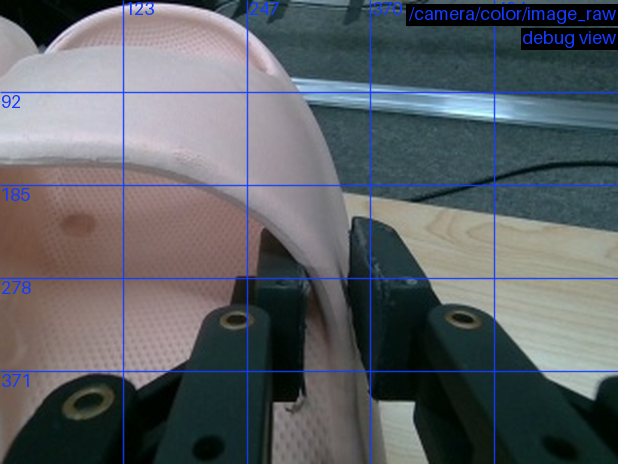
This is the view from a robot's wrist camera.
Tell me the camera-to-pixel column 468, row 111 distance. around 1.109 metres
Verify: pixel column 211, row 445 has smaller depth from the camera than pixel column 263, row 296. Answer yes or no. yes
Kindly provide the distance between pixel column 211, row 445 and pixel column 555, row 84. around 1.301 metres
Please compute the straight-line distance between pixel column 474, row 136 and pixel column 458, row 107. around 0.100 metres
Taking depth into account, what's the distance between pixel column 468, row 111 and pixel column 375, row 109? around 0.239 metres
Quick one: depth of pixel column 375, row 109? around 1.160 metres
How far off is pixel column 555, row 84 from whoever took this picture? around 1.103 metres
